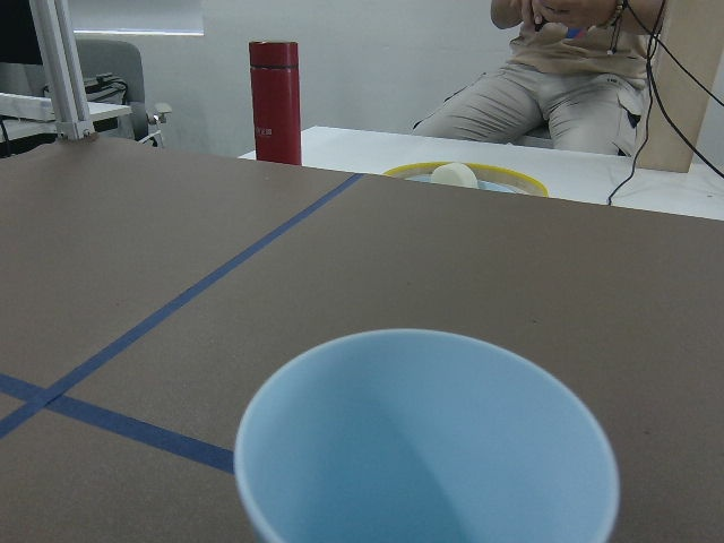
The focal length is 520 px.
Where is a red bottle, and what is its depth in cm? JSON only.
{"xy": [274, 102], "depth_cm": 69.4}
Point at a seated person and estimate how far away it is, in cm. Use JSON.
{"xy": [566, 68], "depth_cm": 134.6}
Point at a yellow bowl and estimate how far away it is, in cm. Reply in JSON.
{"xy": [513, 179], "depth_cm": 72.9}
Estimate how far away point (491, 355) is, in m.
0.14
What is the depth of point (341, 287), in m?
0.35
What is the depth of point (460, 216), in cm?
46.6
